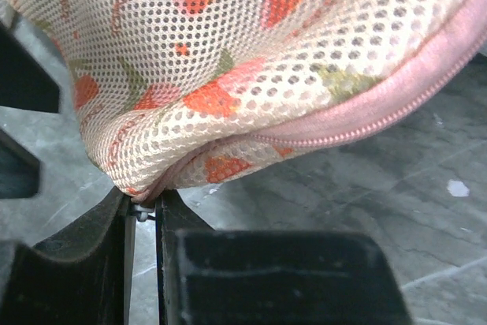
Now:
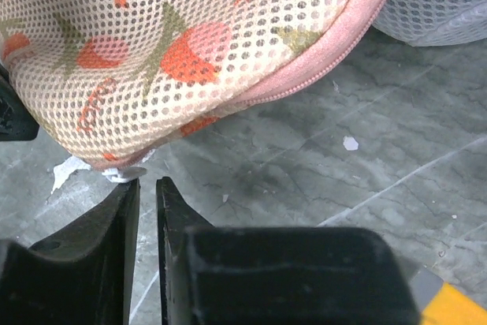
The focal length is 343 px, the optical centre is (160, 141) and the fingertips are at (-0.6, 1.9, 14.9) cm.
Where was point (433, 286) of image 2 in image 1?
out of view
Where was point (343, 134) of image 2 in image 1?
[447, 177]
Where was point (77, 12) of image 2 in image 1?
[140, 58]
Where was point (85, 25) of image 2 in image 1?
[147, 71]
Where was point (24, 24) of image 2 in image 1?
[91, 66]
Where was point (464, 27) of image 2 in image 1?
out of view
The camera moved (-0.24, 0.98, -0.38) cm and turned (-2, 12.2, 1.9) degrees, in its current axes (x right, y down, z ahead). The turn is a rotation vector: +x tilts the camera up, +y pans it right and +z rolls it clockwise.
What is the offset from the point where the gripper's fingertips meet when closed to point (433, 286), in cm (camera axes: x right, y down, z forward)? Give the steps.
Same point in image 1: out of view, so can't triangulate
Estimated depth: about 14.0 cm
Right of the camera: about 11.3 cm
Down from the camera: about 6.0 cm
From the fingertips = (right, down, depth) - fingertips = (11.3, 6.0, 14.0) - (-0.6, 1.9, 14.9) = (11.9, 4.1, -0.9) cm
Would the fingertips close on that exact spot? no
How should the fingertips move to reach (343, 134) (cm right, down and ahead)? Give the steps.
Same point in image 1: (447, 177)
Lens distortion: small
Without the rotation = (447, 177) rotated by (2, -12.2, -1.9) degrees = (340, 154)
Shift in y = 154 - 134 = 20 px
Pixels from centre = 154 - 141 = 13 px
Depth = (focal length * move down - pixels from centre * move ahead) / shift = (343 * 0.98 - 13 * (-0.38)) / 20 = (336.14 - (-4.94)) / 20 = 341.08 / 20 = 17.1 cm
Right of the camera = (x - centre x) * depth / focal length = (343 - 160) * 17.1 / 343 = 9.1 cm
Down from the camera = (y - centre y) * depth / focal length = (134 - 141) * 17.1 / 343 = -0.3 cm
From the fingertips = (right, down, depth) - fingertips = (9.1, -0.3, 17.1) - (-0.6, 1.9, 14.9) = (9.7, -2.2, 2.2) cm
Would the fingertips close on that exact spot? no
